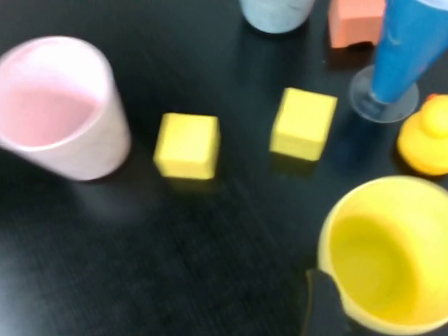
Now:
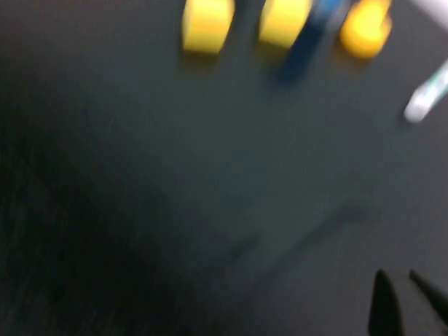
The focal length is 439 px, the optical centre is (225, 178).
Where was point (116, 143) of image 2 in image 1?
out of view
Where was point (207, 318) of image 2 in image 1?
out of view
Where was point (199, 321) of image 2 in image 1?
out of view
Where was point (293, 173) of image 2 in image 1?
out of view
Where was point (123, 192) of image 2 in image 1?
out of view
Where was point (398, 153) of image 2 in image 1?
out of view
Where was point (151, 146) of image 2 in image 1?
out of view
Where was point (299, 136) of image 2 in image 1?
out of view
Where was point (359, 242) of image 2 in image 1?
out of view
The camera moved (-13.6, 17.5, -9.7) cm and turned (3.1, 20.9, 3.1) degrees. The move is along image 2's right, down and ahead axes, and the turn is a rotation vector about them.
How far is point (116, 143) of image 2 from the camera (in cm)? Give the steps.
Match in image 1: out of view, so can't triangulate
Depth ≈ 29.7 cm
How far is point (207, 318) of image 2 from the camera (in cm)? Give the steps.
Match in image 1: out of view, so can't triangulate
Depth ≈ 26.7 cm
